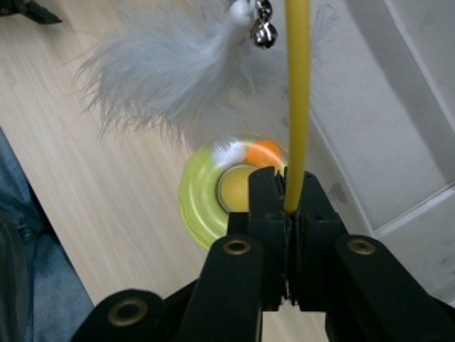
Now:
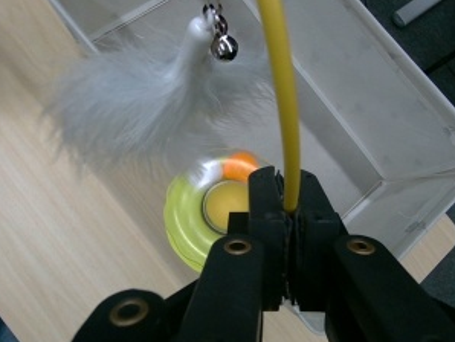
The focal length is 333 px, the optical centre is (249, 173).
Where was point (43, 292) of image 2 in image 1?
[101, 219]
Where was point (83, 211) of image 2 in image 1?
[151, 144]
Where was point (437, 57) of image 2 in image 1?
out of view
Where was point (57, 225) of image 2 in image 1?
[123, 154]
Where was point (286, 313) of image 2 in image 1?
hidden
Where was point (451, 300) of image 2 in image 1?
out of view
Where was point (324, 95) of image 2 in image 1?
[426, 66]
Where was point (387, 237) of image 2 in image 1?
out of view
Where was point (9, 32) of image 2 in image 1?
out of view
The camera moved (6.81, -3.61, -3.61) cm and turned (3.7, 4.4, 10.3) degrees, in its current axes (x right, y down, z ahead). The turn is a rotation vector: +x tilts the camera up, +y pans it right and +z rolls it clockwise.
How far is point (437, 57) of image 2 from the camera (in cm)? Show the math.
Same point in image 1: out of view, so can't triangulate
Depth by eye ≈ 139.1 cm
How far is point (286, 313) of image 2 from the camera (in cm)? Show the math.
Same point in image 1: hidden, so can't triangulate
Depth by eye ≈ 48.5 cm
